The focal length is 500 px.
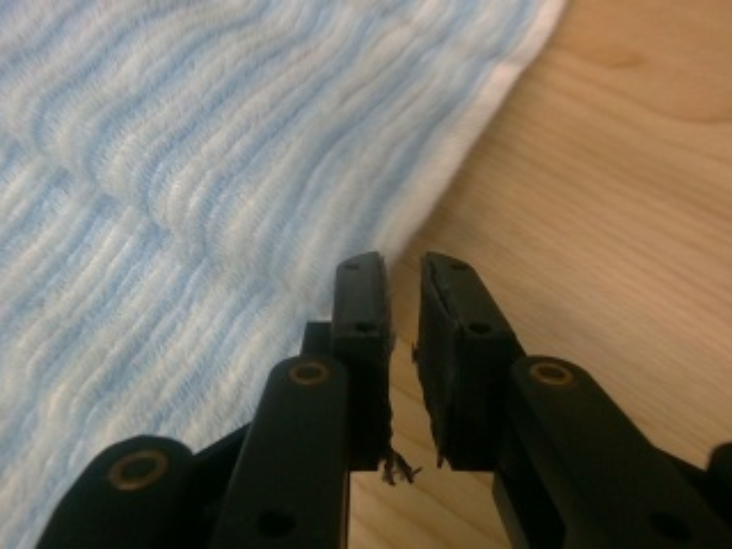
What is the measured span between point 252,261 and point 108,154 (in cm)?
5.6

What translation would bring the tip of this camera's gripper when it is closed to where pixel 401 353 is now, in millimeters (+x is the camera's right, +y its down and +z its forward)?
(3, 14, 15)

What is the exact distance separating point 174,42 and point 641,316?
0.162 m

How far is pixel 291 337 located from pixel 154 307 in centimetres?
3.7

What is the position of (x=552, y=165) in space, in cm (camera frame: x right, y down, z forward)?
(5.6, -3.2, 15.0)

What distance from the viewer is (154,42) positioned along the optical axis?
0.155 m

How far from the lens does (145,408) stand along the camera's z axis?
11.7 centimetres

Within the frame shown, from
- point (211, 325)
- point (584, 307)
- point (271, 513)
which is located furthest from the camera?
point (584, 307)

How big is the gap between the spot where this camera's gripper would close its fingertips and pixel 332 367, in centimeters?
4.3

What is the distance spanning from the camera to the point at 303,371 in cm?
7.1

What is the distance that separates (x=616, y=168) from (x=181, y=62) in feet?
0.442

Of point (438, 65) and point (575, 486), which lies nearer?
point (575, 486)

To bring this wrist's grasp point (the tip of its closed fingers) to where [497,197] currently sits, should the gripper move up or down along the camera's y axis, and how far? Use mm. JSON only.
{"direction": "up", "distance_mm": 29}

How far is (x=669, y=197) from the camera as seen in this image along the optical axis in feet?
0.482

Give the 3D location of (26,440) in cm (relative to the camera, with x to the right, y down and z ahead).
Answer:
(-8.5, 4.1, 12.0)

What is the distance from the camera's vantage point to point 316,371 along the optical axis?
72 millimetres

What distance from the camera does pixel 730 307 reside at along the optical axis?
14.0cm

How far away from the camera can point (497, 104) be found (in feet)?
0.498

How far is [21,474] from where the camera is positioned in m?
0.118

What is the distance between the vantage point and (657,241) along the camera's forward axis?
0.144m

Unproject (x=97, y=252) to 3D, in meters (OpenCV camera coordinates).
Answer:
(-0.072, -0.006, 0.131)

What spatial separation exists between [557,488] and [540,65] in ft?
0.456

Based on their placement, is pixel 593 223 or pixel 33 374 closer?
pixel 33 374

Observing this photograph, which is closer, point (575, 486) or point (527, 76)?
point (575, 486)

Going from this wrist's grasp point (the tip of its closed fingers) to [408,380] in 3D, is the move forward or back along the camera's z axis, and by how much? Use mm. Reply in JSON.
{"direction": "forward", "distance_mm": 22}

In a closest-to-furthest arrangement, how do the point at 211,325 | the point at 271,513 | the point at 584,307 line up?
the point at 271,513 < the point at 211,325 < the point at 584,307
